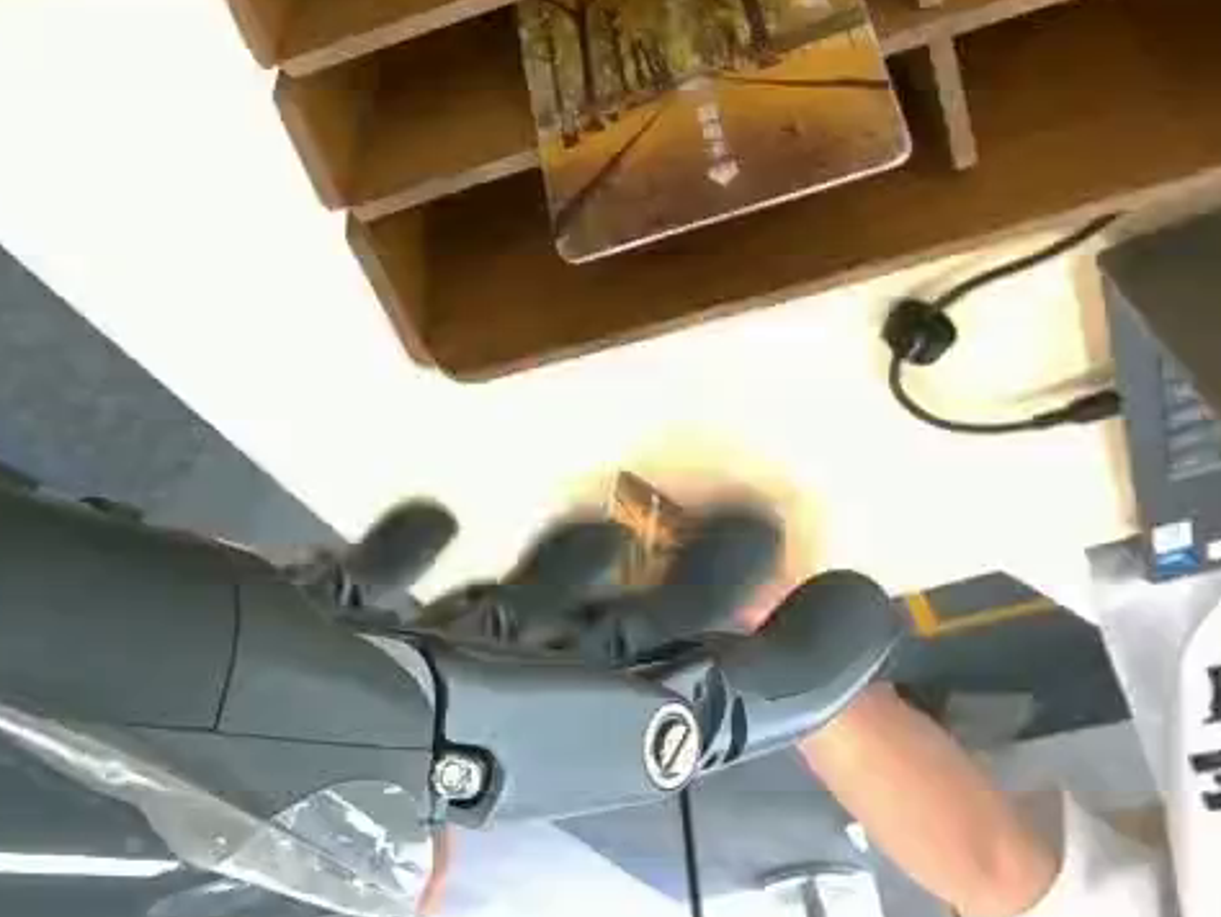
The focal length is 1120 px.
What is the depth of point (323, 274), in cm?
37.2
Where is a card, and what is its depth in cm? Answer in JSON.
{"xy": [714, 104], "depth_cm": 17.3}
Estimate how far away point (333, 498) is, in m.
0.472
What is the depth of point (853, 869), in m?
3.699
